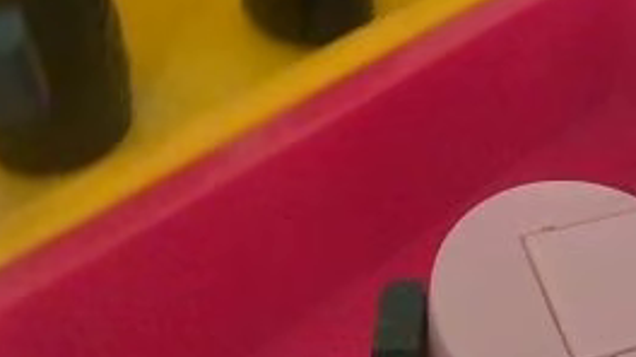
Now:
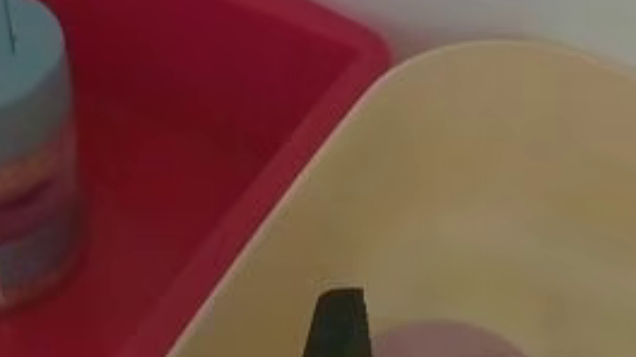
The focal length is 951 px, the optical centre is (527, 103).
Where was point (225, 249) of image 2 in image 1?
out of view
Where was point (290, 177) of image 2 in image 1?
out of view
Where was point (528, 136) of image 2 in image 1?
out of view
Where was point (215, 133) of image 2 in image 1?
out of view
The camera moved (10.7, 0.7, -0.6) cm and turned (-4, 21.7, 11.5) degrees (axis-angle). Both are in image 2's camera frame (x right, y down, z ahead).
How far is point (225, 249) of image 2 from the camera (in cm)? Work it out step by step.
In image 1: out of view, so can't triangulate
Estimated depth ≈ 21.3 cm
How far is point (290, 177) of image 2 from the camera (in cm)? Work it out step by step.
In image 1: out of view, so can't triangulate
Estimated depth ≈ 23.2 cm
